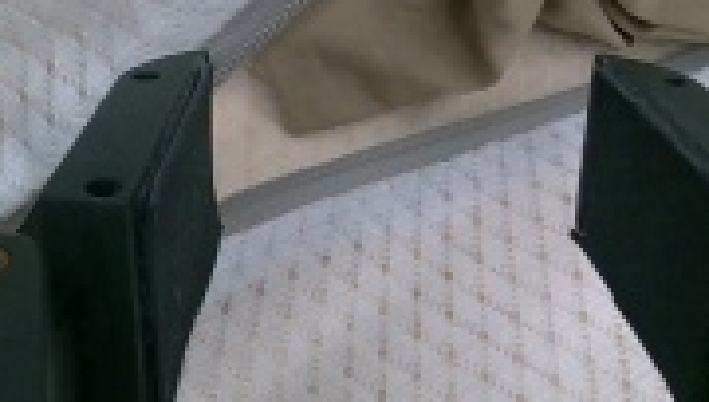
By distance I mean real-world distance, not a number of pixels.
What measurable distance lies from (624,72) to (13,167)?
3.33 inches

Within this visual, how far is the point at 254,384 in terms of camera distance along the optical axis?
0.487 feet

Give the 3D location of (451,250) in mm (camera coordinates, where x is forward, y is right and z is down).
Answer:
(161, 18, 9)

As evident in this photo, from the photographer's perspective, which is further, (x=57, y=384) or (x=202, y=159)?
(x=202, y=159)

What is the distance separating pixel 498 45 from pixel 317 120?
0.122ft

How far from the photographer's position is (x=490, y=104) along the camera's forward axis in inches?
6.88

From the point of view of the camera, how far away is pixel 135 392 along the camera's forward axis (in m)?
0.081

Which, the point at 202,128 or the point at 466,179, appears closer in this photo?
the point at 202,128

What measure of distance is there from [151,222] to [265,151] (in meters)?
0.084

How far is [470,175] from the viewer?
0.551 feet

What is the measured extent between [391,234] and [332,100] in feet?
0.090

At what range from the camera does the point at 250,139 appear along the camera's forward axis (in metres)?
0.161

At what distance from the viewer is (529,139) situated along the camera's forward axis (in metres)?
0.173

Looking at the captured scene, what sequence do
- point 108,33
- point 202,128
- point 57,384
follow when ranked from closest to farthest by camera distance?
point 57,384
point 202,128
point 108,33

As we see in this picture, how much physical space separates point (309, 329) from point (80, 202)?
3.26 inches

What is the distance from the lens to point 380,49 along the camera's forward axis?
0.506ft

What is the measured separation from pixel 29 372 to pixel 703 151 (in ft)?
0.210

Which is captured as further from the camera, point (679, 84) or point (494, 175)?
point (494, 175)

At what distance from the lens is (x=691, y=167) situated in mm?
83

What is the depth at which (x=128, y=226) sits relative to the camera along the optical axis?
0.245 ft

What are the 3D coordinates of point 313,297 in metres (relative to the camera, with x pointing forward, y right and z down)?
(0.155, -0.007, 0.017)

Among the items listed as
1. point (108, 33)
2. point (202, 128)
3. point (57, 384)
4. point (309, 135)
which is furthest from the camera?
point (309, 135)

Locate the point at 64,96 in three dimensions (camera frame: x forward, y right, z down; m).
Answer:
(0.124, -0.042, -0.015)
